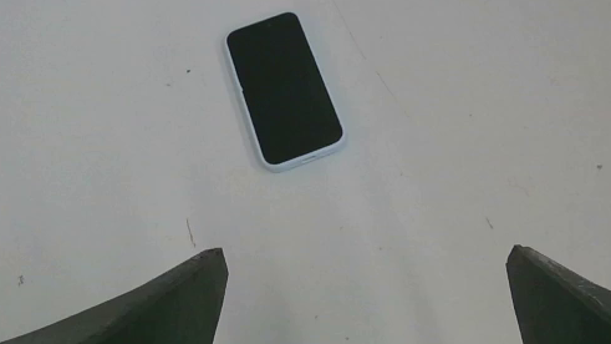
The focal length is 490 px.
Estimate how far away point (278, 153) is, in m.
0.403
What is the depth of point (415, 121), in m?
0.422
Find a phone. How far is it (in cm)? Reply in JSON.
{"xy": [293, 120], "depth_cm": 41.3}
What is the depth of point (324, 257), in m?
0.382
